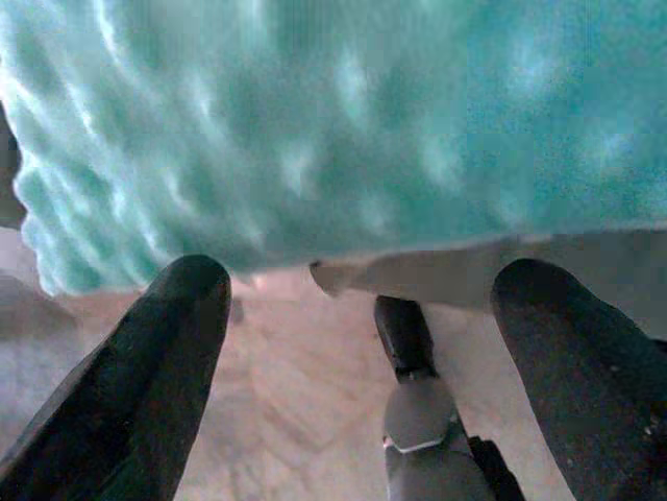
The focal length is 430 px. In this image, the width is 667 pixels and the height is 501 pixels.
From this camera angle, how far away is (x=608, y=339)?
68 mm

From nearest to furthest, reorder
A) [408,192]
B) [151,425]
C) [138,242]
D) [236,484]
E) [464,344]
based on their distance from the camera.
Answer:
[151,425], [408,192], [138,242], [464,344], [236,484]

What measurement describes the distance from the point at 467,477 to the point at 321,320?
377 millimetres

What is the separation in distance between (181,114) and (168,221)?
0.027 metres

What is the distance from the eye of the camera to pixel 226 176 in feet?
0.286

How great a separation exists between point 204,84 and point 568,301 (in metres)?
0.078

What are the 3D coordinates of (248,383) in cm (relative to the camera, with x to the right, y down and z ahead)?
(-14.3, 21.3, 67.8)

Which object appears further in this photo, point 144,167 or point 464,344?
point 464,344

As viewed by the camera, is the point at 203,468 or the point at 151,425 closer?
the point at 151,425

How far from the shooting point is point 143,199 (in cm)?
9.7

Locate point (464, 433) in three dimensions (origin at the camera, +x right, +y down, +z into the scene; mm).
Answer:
(94, 136, 315)

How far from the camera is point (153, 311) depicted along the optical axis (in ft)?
0.242

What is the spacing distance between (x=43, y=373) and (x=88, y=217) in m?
0.845

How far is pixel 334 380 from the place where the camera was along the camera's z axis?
64.6 centimetres

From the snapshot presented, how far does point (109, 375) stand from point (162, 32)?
5.7 cm

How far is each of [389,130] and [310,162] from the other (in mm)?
16

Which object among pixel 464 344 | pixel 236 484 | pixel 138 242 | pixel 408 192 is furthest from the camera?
pixel 236 484

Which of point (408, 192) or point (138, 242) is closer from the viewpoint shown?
point (408, 192)

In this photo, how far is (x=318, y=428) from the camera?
2.193 ft

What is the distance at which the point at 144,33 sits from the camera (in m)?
0.074

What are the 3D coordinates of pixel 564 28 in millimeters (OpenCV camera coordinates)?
(32, -32, 60)

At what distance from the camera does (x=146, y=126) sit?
0.086 metres

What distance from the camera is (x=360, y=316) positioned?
618mm
